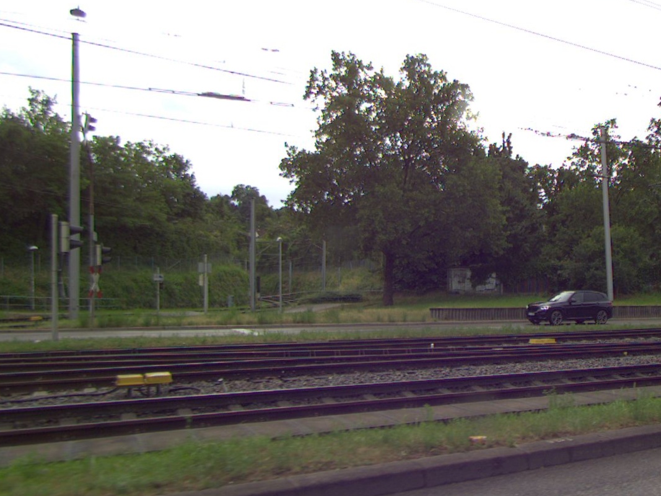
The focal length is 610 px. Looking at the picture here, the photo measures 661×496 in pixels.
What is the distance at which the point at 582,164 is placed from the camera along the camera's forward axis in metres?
51.9

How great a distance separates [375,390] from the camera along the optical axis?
938 centimetres

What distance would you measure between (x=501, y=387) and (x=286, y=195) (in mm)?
31057

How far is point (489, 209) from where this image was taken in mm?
36689

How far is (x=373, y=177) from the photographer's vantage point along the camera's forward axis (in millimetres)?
42414

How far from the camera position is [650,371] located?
9575 mm

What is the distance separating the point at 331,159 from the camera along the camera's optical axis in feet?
146

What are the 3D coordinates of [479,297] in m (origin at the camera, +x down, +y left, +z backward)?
(2.78, -8.74, -34.79)

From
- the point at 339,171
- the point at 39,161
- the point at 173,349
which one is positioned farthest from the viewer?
the point at 39,161

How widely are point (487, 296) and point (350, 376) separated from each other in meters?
27.9

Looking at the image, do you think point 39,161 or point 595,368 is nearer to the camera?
point 595,368

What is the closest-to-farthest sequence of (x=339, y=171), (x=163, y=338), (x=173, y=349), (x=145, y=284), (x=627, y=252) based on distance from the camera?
(x=173, y=349)
(x=163, y=338)
(x=627, y=252)
(x=339, y=171)
(x=145, y=284)

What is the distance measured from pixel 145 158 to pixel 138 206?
843 cm

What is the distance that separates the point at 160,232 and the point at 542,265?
38203mm

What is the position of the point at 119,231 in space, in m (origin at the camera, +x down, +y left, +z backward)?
(-1.27, 18.40, -58.35)

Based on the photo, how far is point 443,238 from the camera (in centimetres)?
4089

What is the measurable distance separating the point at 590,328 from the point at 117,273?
42.5 meters

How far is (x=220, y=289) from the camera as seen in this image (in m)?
72.3

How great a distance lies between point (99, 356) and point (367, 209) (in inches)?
931

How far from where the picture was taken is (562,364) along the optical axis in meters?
11.9

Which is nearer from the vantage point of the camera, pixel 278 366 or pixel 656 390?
pixel 656 390

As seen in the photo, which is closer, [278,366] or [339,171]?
[278,366]

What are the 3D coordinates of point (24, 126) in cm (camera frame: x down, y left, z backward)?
(-825, 2162, -4889)
